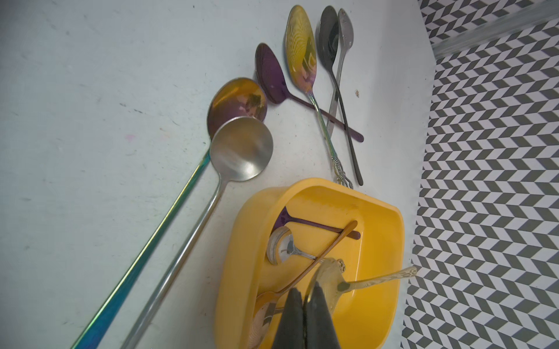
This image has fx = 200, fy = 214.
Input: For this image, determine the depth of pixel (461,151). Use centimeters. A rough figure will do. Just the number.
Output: 50
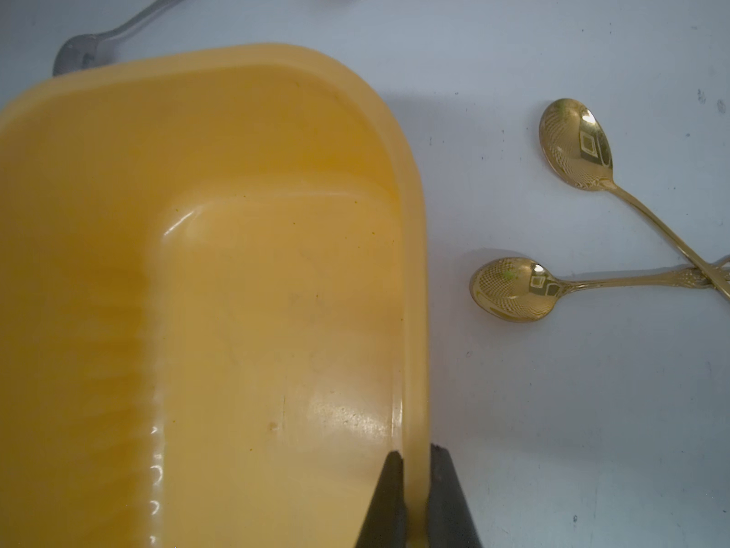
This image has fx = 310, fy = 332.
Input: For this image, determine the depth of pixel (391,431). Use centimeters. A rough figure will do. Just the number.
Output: 15
